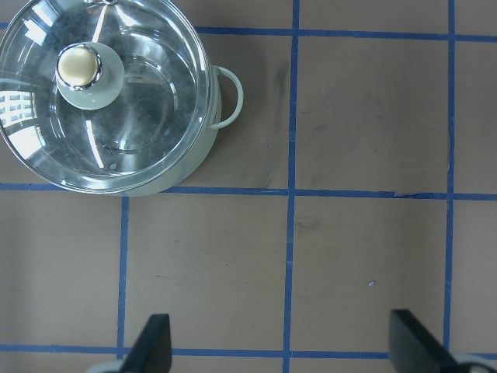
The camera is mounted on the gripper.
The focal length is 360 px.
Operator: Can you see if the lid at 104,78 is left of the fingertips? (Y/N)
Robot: Y
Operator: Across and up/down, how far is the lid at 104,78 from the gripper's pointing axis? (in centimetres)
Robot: 15.3 centimetres left, 14.5 centimetres up
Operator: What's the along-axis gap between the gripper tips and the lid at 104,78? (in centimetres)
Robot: About 20.0 centimetres
